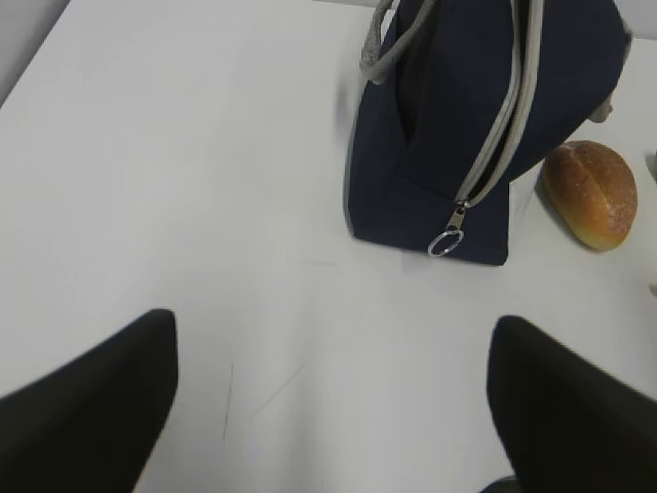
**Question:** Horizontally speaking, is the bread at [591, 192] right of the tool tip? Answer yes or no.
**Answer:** yes

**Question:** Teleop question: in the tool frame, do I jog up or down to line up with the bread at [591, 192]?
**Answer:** down

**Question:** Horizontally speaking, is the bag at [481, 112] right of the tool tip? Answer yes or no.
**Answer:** yes

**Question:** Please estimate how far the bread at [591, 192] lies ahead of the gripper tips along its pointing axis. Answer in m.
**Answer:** 0.32 metres

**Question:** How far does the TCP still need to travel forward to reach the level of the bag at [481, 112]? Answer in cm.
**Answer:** 20 centimetres

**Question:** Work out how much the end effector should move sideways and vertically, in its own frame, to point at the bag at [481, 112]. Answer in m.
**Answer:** 0.09 metres to the right, then 0.03 metres up

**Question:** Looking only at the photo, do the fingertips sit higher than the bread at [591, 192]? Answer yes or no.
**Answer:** no

